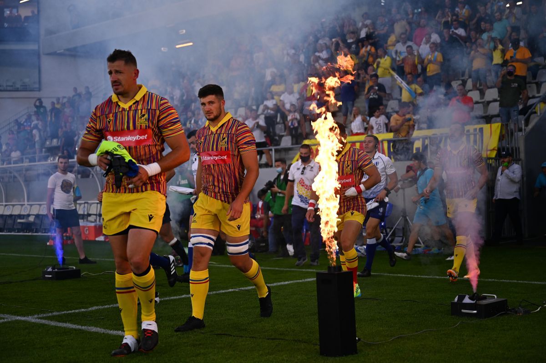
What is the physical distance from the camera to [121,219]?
14.2 feet

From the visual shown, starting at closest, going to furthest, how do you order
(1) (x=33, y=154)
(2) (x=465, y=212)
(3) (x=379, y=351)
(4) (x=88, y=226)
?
1. (3) (x=379, y=351)
2. (2) (x=465, y=212)
3. (4) (x=88, y=226)
4. (1) (x=33, y=154)

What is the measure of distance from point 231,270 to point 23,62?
1840 centimetres

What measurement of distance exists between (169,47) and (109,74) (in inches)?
644

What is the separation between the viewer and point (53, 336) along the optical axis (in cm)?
499

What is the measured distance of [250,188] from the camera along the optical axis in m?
5.18

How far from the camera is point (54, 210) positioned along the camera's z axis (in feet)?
36.7

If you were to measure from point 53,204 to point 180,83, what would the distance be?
1032cm

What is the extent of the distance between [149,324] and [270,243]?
26.9 feet

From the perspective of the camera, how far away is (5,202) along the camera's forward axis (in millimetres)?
21031

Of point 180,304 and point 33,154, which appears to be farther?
point 33,154

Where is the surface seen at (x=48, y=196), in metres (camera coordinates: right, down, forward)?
(-4.20, 0.29, 11.14)

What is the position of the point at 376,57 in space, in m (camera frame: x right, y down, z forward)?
(2.84, -3.42, 16.34)

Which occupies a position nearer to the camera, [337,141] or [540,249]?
[337,141]

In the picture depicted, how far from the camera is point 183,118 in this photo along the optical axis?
19.8 meters

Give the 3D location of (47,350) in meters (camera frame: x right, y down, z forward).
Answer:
(-1.69, 1.27, 4.46)

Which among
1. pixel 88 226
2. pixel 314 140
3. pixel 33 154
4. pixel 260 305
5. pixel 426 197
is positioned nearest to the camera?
pixel 260 305

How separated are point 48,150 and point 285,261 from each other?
1525 centimetres

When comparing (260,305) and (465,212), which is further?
(465,212)

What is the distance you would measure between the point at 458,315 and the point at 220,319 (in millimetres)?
2161

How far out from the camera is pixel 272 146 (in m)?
17.1

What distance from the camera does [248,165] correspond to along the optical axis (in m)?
5.33

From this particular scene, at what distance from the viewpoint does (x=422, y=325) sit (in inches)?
197
